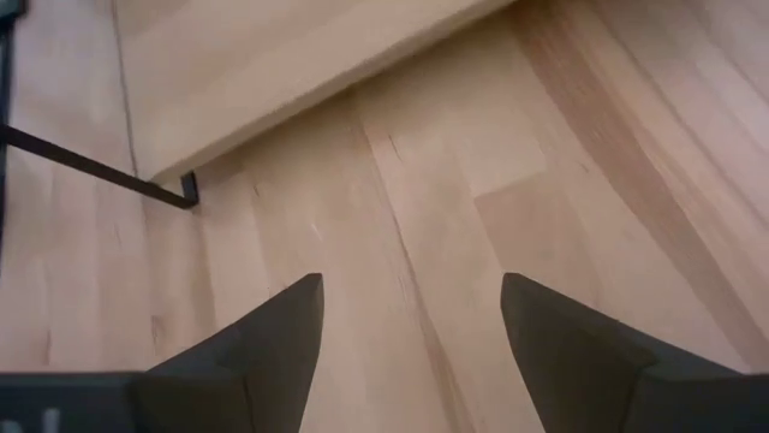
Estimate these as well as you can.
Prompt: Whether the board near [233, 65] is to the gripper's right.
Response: no

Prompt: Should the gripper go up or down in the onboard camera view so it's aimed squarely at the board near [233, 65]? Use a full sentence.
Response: In the gripper's camera frame, the direction toward the board near [233, 65] is up.

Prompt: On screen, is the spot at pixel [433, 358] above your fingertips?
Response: No.

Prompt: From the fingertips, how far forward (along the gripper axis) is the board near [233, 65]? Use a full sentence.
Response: The board near [233, 65] lies ahead of the gripper tips, along the gripper axis, by 0.173 m.

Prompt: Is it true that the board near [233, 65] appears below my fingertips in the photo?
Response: No.

